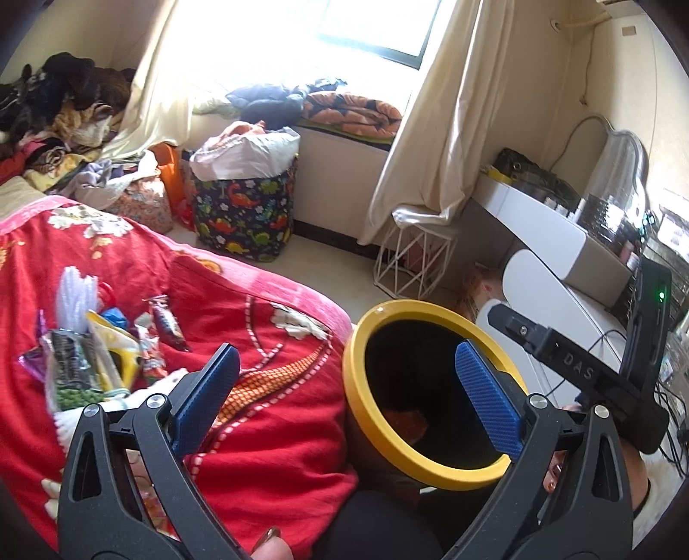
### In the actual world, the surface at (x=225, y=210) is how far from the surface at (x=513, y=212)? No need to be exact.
1167 millimetres.

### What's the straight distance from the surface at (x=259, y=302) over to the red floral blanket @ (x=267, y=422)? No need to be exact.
147 millimetres.

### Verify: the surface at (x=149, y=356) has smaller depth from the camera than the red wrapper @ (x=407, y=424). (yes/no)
Yes.

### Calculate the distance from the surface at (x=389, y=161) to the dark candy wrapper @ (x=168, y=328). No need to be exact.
1163 millimetres.

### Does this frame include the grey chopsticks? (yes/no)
No.

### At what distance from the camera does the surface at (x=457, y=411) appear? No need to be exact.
367 millimetres.

